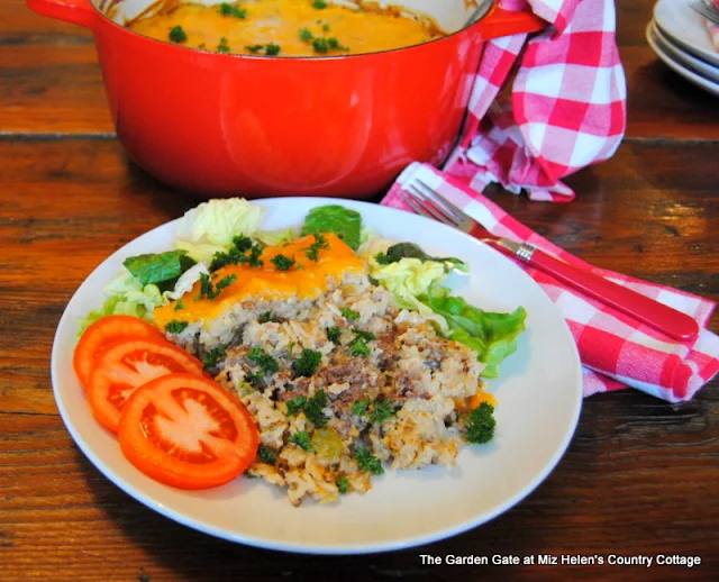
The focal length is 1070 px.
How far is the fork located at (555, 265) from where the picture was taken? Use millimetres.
636 millimetres
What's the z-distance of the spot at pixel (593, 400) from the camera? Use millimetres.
582 millimetres
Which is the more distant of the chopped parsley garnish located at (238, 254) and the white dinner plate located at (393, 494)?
the chopped parsley garnish
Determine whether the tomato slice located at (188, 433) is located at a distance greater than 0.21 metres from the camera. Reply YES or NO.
YES
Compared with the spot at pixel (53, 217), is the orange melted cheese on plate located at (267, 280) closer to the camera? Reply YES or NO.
YES
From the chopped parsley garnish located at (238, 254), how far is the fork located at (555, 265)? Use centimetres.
18.8 centimetres
